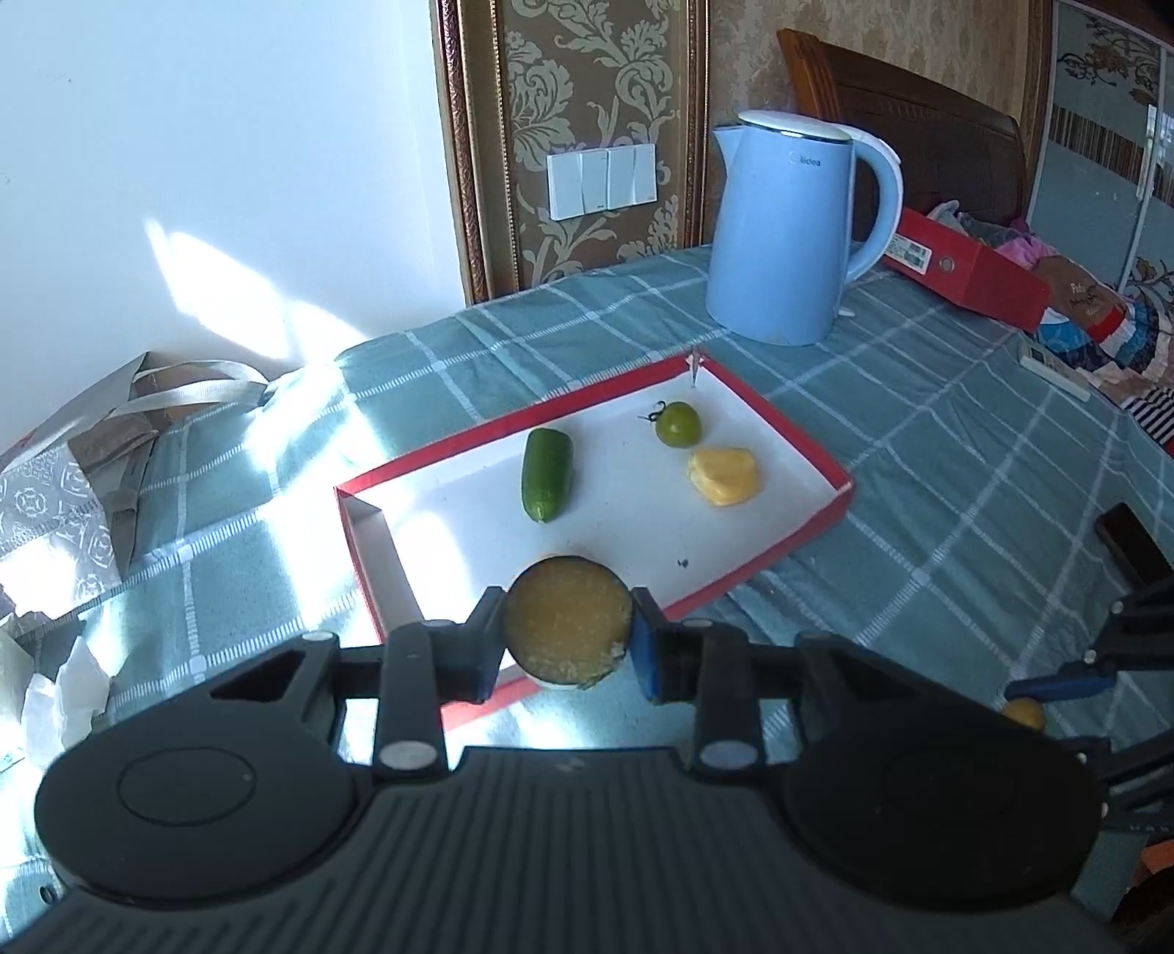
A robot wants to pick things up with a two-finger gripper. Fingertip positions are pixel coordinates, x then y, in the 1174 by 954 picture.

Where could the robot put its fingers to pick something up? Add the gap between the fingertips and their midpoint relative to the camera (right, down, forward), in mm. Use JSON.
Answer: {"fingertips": [[671, 483], [768, 484]], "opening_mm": 72, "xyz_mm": [108, 13, 381]}

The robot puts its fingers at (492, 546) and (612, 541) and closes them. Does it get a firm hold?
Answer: No

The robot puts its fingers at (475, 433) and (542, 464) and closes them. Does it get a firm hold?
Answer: No

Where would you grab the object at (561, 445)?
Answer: [[509, 488], [586, 492]]

